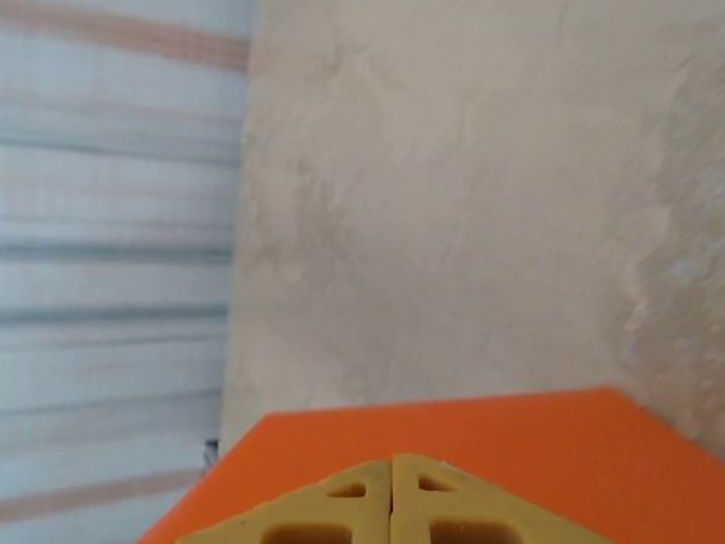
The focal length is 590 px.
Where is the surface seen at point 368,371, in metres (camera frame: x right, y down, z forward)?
(0.005, 0.068, 0.399)

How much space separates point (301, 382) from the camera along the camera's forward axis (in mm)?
498

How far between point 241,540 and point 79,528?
0.777 meters

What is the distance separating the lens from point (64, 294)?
2.082ft

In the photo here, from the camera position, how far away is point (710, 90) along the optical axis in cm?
19.5

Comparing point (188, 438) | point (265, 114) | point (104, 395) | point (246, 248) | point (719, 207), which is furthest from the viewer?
point (188, 438)

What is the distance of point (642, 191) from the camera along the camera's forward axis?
0.218m

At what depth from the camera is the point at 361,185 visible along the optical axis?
409 mm

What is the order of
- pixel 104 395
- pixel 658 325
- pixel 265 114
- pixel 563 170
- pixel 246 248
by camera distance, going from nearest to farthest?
pixel 658 325, pixel 563 170, pixel 265 114, pixel 246 248, pixel 104 395

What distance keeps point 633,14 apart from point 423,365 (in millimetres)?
210

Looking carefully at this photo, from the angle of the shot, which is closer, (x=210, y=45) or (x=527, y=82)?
(x=527, y=82)

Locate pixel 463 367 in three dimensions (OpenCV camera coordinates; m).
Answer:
(0.054, 0.051, 0.312)

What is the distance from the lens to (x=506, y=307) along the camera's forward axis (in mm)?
283

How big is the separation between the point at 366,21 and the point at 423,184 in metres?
0.135

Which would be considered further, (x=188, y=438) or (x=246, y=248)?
(x=188, y=438)

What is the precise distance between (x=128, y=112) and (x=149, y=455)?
1.336 ft

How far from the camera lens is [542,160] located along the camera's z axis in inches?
10.35

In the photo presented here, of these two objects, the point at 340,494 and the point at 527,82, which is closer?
the point at 340,494

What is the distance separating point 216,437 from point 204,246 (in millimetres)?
255

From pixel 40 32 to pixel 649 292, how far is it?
581 mm

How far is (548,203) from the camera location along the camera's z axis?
0.852 ft

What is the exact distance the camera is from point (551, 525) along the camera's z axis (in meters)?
0.068

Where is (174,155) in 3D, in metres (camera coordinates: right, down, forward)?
(-0.202, -0.126, 0.645)
